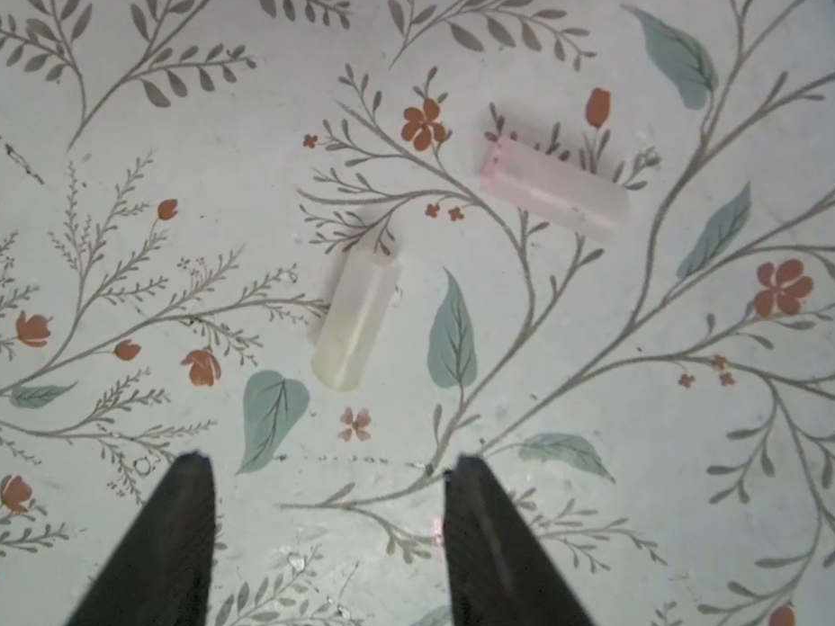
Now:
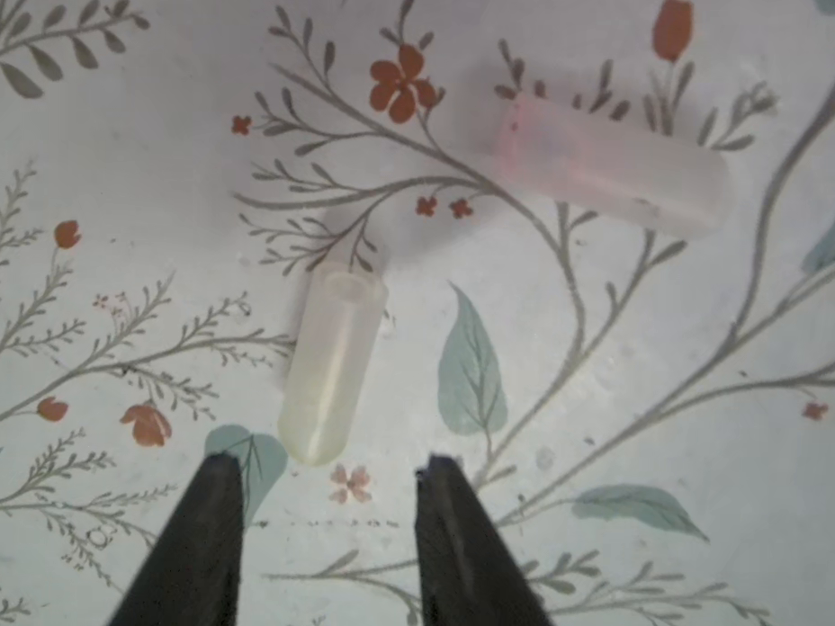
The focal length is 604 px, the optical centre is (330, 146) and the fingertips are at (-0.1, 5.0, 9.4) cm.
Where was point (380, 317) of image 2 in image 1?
[392, 291]
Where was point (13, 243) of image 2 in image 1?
[123, 212]
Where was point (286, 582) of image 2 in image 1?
[294, 511]
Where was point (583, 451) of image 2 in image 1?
[529, 404]
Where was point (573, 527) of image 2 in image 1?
[519, 468]
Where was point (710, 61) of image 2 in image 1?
[620, 130]
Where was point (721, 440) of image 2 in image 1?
[624, 400]
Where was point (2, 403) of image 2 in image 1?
[85, 343]
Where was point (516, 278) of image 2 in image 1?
[489, 268]
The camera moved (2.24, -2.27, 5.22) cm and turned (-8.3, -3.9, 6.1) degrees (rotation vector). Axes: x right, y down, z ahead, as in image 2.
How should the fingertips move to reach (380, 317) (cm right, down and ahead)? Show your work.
Match in image 1: (392, 291)
Lens distortion: small
Corrected for the turn = (392, 291) rotated by (8.3, 3.9, -6.1) degrees = (442, 193)
Disparity in y = 193 − 317 = -124 px
Pixels from centre = 193 − 146 = 47 px
Depth = (focal length × move down − pixels from centre × move ahead) / disparity = (604 × (-2.27) − 47 × 5.22) / (-124) = (-1371.08 − 245.34) / (-124) = -1616.42 / (-124) = 13.0 cm
Right of the camera ≈ 1.1 cm
Down from the camera ≈ 3.5 cm
From the fingertips = (right, down, depth) − fingertips = (1.1, 3.5, 13.0) − (-0.1, 5.0, 9.4) = (1.2, -1.5, 3.6) cm
If I closed now, would that point be between the fingertips? no
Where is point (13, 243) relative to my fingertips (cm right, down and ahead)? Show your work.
Match in image 1: (123, 212)
Lens distortion: small
Corrected for the turn = (123, 212) rotated by (8.3, 3.9, -6.1) degrees = (173, 143)
Disparity in x = 173 − 13 = 160 px
Pixels from centre = 173 − 330 = -157 px
Depth = (focal length × move right − pixels from centre × move ahead) / disparity = (604 × 2.24 − (-157) × 5.22) / 160 = (1352.96 − (-819.54)) / 160 = 2172.5 / 160 = 13.6 cm
Right of the camera ≈ -7.2 cm
Down from the camera ≈ 2.0 cm
From the fingertips = (right, down, depth) − fingertips = (-7.2, 2.0, 13.6) − (-0.1, 5.0, 9.4) = (-7.1, -3.0, 4.2) cm
If I closed now, would that point be between the fingertips? no
